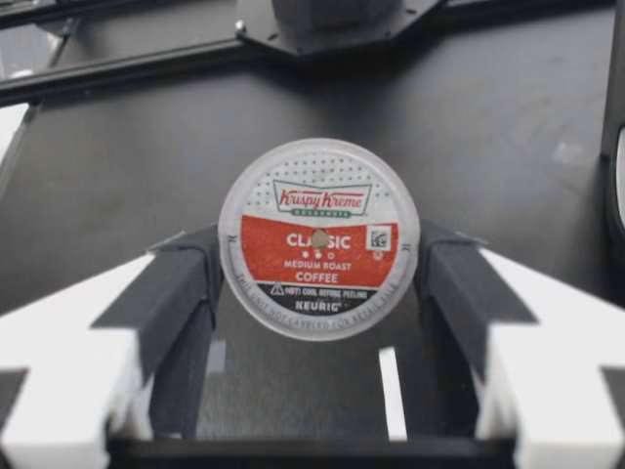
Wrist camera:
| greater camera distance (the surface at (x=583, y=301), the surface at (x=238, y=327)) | the surface at (x=238, y=327) |
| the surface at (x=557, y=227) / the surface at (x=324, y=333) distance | 31.8 centimeters |
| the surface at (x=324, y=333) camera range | 11.7 centimeters |
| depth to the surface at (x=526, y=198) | 41.4 centimeters |
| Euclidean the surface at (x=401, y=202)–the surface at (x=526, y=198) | 32.6 centimeters |
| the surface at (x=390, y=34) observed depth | 52.8 centimeters |
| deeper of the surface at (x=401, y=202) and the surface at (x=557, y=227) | the surface at (x=557, y=227) |
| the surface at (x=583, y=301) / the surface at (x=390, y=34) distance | 48.8 centimeters |
